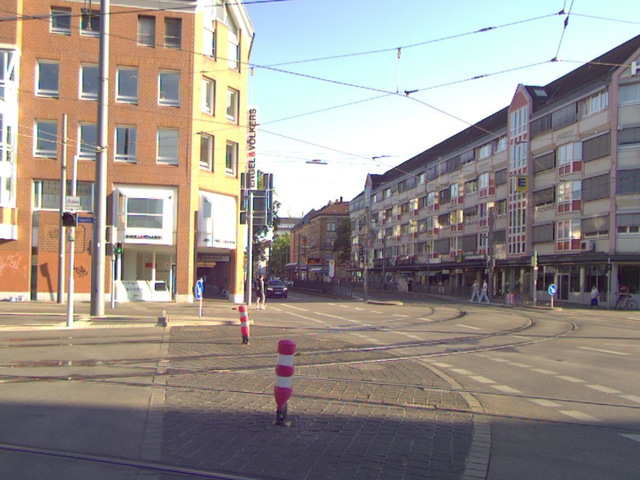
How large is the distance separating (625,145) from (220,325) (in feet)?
130

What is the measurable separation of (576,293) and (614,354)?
39889 mm

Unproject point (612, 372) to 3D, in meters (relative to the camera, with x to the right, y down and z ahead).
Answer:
(4.48, 2.00, 9.51)

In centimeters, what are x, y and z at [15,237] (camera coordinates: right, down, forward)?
(-1673, -20, 2981)

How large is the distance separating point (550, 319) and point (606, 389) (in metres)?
14.7

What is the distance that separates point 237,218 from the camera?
3336cm

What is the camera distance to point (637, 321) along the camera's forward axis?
22344 millimetres

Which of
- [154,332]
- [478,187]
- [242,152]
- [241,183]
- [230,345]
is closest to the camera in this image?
[230,345]

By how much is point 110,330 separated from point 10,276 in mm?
20669

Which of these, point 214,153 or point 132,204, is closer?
point 132,204

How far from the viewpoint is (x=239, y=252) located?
121ft

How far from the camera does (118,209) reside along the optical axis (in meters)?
31.4

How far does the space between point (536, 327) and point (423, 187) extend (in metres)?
61.9

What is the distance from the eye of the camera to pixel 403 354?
10.9 meters

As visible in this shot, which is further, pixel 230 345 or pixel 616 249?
pixel 616 249

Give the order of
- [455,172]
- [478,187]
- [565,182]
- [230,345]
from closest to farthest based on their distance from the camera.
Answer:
[230,345] → [565,182] → [478,187] → [455,172]

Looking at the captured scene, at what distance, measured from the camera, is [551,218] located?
5242cm

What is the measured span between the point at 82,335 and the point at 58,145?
22.2m

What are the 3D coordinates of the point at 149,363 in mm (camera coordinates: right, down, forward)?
(-2681, 1856, 8702)

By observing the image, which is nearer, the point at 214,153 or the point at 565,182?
the point at 214,153

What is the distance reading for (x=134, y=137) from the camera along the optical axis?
32.1 metres

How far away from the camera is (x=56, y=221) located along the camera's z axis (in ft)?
100

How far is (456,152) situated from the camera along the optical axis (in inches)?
2735
